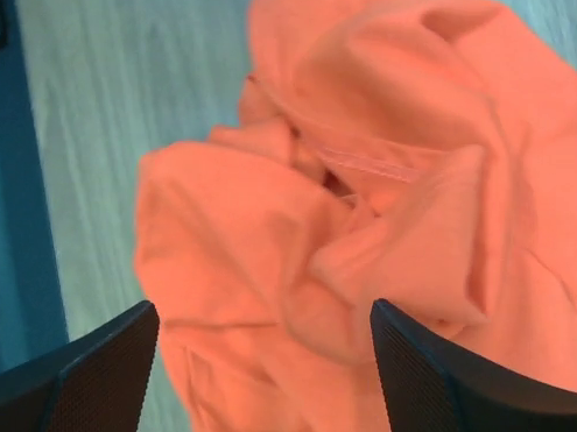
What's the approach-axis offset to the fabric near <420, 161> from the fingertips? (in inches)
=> 3.7
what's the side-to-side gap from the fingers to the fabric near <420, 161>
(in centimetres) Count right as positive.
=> 7.4
